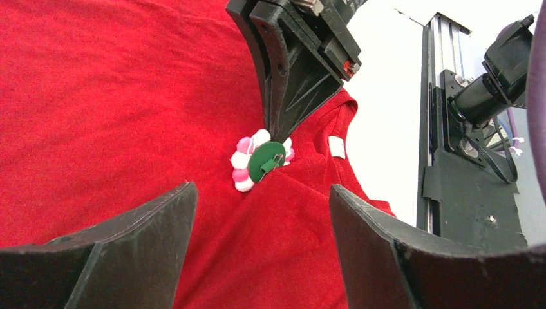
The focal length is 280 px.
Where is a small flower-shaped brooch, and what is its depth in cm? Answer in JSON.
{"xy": [261, 161], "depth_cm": 25.3}
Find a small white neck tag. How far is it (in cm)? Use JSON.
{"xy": [336, 147], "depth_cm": 32.4}
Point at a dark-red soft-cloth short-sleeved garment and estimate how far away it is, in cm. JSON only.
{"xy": [96, 96], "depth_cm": 26.4}
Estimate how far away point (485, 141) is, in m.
0.430
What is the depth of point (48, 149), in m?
0.228
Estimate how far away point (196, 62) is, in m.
0.326
